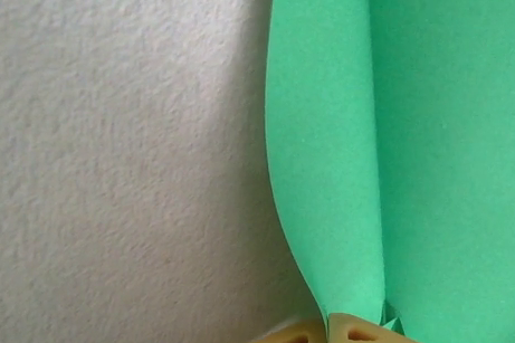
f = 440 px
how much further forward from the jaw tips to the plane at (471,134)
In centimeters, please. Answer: around 2.2 centimeters
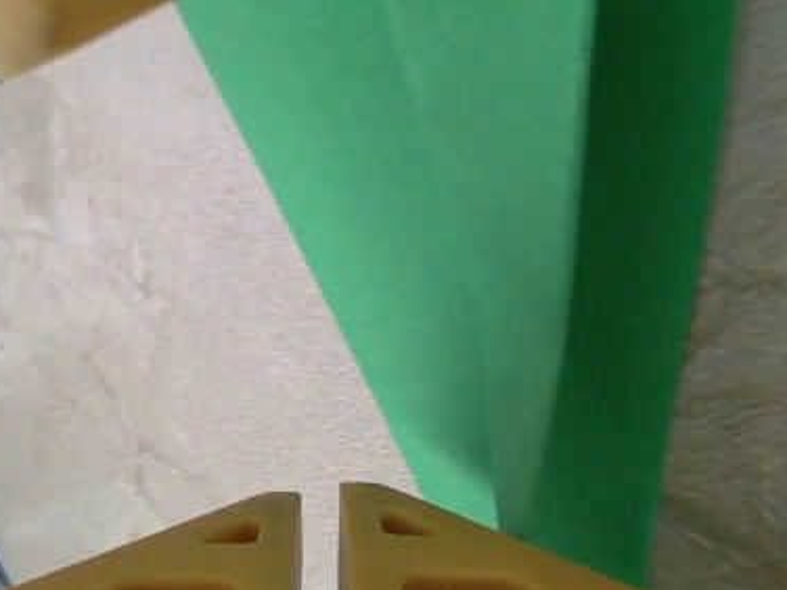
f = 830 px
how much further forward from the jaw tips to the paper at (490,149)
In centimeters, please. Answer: around 1.3 centimeters
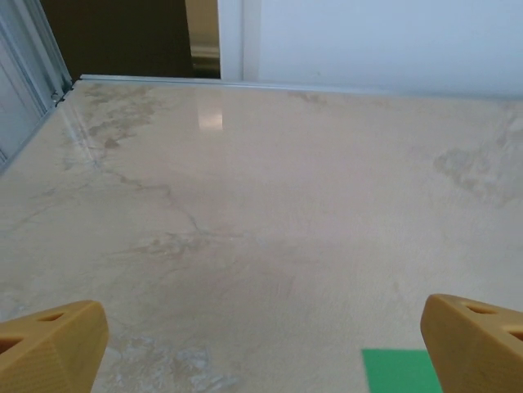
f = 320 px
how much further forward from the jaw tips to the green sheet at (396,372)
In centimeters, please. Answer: around 6.6 centimeters
